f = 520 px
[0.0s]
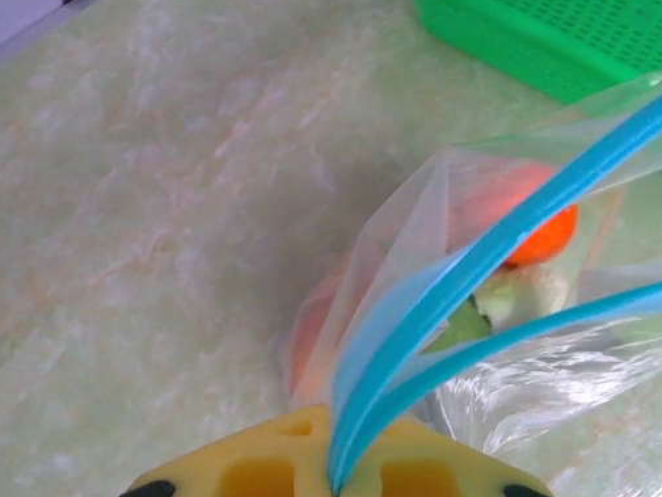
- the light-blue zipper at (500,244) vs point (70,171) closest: The light-blue zipper at (500,244).
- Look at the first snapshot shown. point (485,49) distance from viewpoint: 37.0 cm.
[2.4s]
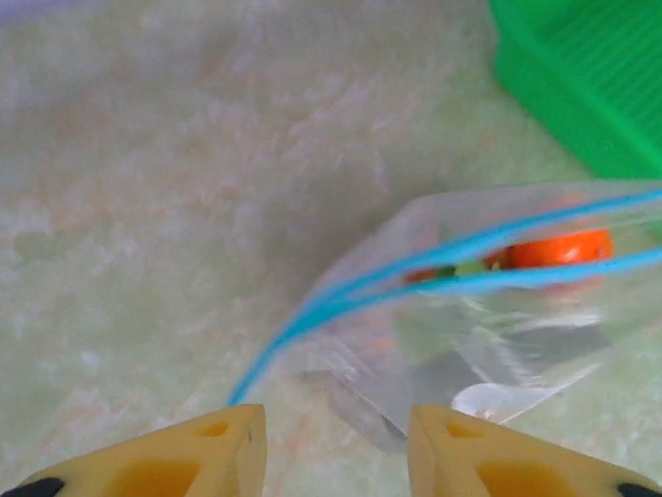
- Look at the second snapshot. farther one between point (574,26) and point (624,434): Point (574,26).
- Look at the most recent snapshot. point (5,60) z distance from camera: 44.1 cm.
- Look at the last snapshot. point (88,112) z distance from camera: 43.3 cm.
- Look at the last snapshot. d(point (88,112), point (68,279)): 14.6 cm.
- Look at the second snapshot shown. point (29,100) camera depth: 43.3 cm.
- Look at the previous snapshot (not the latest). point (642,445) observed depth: 32.7 cm.
